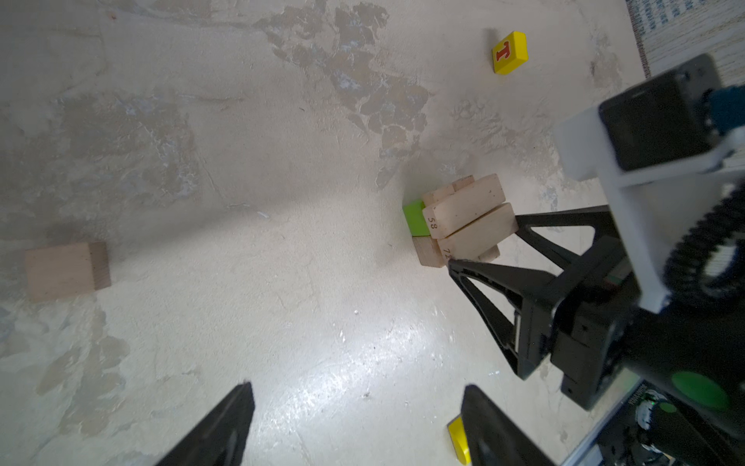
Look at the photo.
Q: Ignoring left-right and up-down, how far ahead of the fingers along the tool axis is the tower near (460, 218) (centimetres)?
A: ~12.7 centimetres.
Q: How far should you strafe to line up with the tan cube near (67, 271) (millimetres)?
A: 171 millimetres to the left.
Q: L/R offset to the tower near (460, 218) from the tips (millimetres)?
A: 85 millimetres to the right.
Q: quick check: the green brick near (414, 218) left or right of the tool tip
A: Right.
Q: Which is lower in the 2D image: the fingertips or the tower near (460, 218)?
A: The fingertips.
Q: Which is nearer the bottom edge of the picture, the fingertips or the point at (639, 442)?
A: The point at (639, 442).
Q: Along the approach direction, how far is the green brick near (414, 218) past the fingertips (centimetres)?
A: ~16.0 centimetres.
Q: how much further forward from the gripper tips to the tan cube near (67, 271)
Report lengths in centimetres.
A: ~6.7 centimetres.
